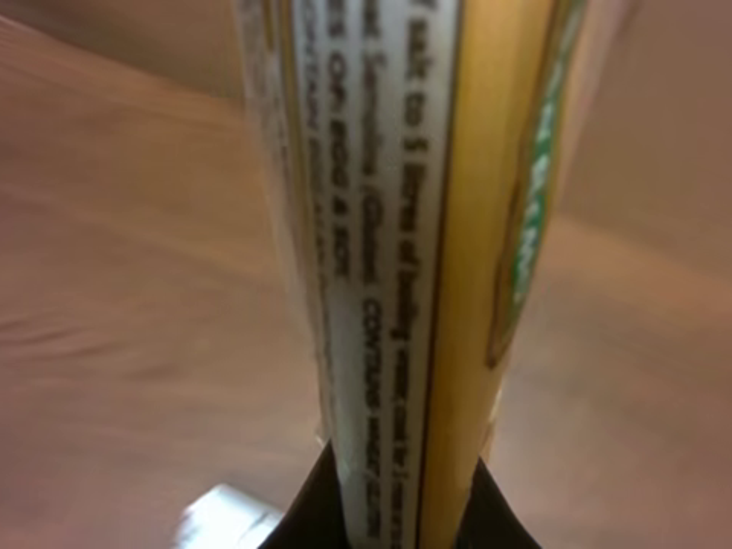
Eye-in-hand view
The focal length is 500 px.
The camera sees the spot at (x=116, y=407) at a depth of 0.36 m.
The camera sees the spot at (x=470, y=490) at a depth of 0.07 m.
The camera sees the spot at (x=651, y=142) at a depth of 0.39 m.
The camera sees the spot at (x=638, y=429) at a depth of 0.36 m.
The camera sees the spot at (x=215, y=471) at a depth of 0.35 m.
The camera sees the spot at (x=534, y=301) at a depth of 0.40 m.
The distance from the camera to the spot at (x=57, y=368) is 0.38 m.
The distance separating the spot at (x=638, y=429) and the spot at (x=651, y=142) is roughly 0.23 m.
